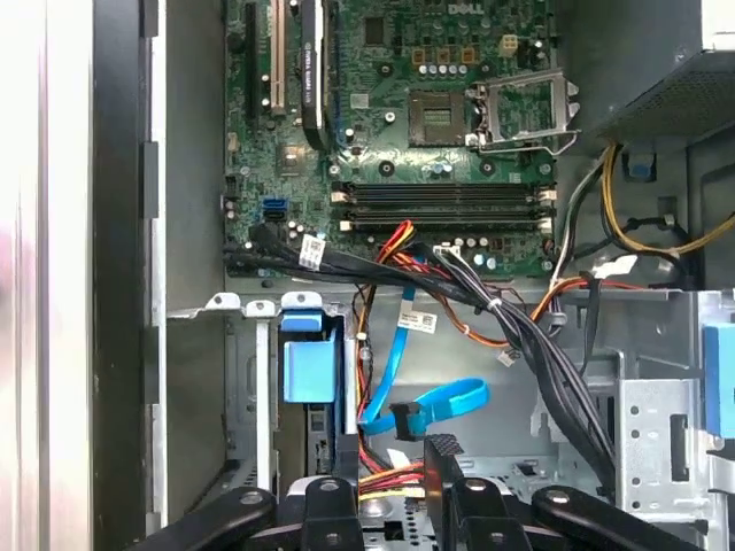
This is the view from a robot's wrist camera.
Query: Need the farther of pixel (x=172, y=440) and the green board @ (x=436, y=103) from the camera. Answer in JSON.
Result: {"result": "green board @ (x=436, y=103)"}
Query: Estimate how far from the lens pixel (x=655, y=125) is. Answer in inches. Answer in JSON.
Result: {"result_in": 11.3}
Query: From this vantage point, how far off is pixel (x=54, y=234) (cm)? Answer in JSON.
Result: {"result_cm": 35.9}
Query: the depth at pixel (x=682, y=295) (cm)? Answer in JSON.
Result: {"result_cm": 20.2}
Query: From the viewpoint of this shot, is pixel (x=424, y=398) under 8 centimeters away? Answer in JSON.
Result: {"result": false}
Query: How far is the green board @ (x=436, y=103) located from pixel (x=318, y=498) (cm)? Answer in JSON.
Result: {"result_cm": 30.2}
